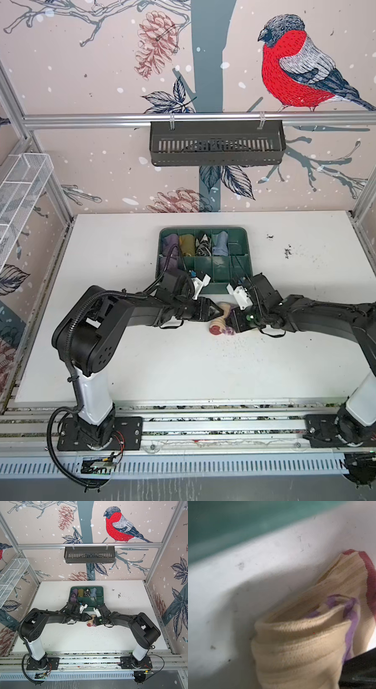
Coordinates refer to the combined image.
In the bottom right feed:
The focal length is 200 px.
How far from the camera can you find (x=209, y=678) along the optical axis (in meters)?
0.101

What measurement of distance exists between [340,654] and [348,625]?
16mm

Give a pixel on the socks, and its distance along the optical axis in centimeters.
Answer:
(302, 659), 9.6 centimeters

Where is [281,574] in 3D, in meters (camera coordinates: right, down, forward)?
(0.001, -0.012, 0.130)

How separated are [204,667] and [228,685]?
1.5 centimetres

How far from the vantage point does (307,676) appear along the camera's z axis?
0.095 metres

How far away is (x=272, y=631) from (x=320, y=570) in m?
0.074

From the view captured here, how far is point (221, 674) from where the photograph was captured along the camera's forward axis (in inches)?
4.12

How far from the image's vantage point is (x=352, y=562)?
166 mm

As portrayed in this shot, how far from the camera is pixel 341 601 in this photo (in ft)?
0.391

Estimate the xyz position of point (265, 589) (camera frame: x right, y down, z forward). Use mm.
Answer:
(-9, -3, 122)

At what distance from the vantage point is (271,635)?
100 millimetres

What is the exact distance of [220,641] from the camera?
0.346ft

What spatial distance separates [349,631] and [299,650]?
0.130 ft

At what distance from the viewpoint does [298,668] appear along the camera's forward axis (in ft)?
0.312
